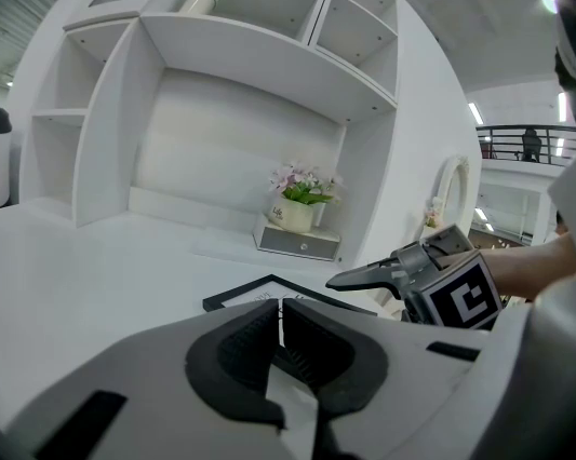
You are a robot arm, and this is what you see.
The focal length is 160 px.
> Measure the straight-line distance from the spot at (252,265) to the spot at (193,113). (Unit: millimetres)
499 mm
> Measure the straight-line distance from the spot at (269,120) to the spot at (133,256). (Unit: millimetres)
535 mm
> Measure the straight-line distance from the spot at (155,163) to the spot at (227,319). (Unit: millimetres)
575 mm
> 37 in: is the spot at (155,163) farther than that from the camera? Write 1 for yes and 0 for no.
0
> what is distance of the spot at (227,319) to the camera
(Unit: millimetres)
78 mm
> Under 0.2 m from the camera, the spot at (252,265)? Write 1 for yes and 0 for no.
0
